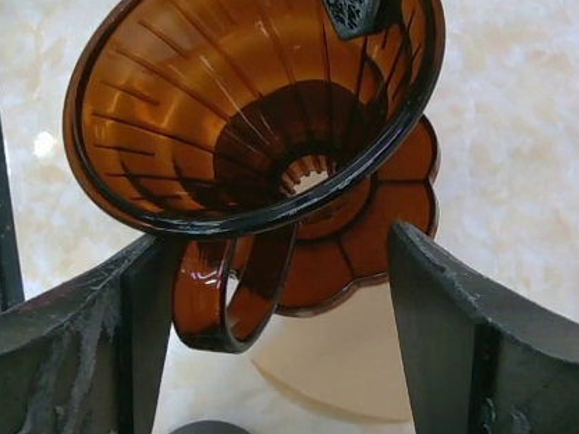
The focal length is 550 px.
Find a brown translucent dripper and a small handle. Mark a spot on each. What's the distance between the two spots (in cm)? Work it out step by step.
Brown translucent dripper: pixel (219, 98), depth ≈ 18.9 cm
Small handle: pixel (212, 324), depth ≈ 12.6 cm
Difference across the image ≈ 6.0 cm
Depth difference = 18.9 − 12.6 = 6.3 cm
Straight-line distance = √(difference across the image² + depth difference²) = √(6.0² + 6.3²) = 8.7 cm
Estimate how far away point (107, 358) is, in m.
0.09
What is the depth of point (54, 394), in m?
0.07
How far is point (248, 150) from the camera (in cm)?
19.4
